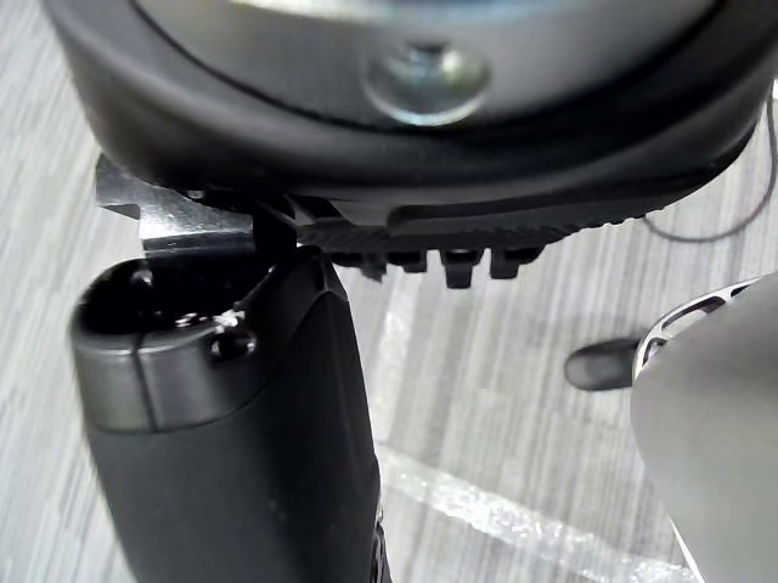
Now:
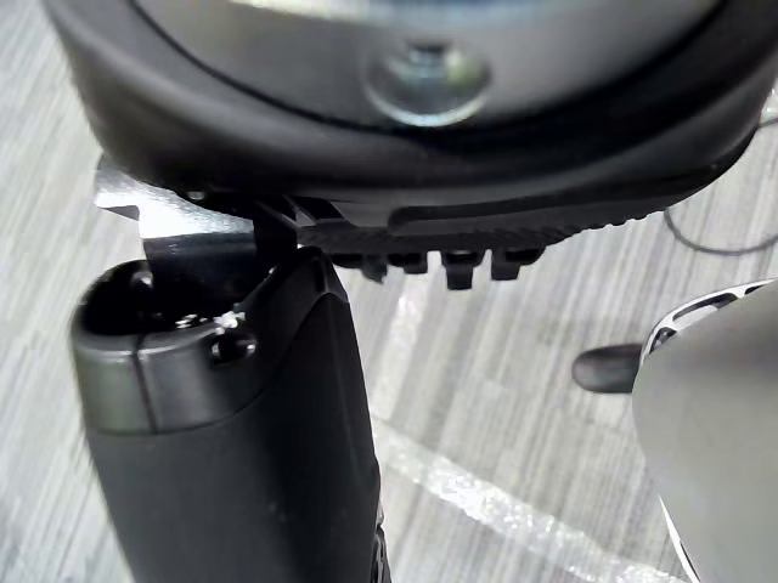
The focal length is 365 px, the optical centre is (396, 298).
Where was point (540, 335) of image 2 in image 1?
[529, 339]
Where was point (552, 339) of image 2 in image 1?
[542, 341]
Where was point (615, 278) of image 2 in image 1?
[596, 275]
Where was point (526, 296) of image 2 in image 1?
[513, 302]
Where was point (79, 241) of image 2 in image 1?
[54, 286]
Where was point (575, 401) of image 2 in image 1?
[571, 402]
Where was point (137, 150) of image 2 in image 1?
on the gripper
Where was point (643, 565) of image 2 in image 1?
[655, 560]
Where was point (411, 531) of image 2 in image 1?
[420, 551]
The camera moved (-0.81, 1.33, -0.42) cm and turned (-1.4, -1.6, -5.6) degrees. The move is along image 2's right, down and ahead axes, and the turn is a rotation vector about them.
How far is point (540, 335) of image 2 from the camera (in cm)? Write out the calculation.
Same point in image 1: (529, 339)
Lens distortion: small
Corrected for the turn = (529, 339) rotated by (1.4, 1.6, 5.6) degrees = (536, 344)
Disparity in y = 344 - 335 = 9 px, too small to triangulate
Estimated depth: about 59.8 cm
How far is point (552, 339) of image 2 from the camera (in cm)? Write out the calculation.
Same point in image 1: (542, 341)
Lens distortion: small
Corrected for the turn = (542, 341) rotated by (1.4, 1.6, 5.6) degrees = (549, 347)
Disparity in y = 347 - 339 = 8 px, too small to triangulate
Estimated depth: about 59.1 cm
